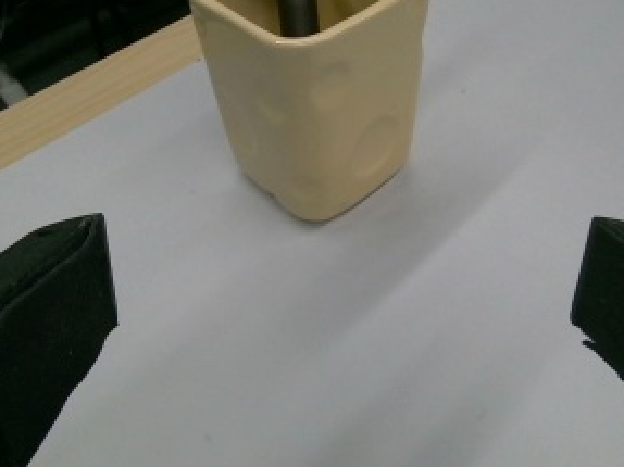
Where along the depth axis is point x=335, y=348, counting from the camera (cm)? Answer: approximately 21.2 centimetres
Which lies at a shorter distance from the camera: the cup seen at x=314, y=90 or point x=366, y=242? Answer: the cup seen at x=314, y=90
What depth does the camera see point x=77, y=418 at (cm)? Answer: approximately 20.1 centimetres
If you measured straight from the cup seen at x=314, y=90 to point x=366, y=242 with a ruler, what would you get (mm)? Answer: approximately 92 millimetres
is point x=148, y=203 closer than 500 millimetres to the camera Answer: yes
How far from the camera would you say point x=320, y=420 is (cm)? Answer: approximately 19.4 centimetres
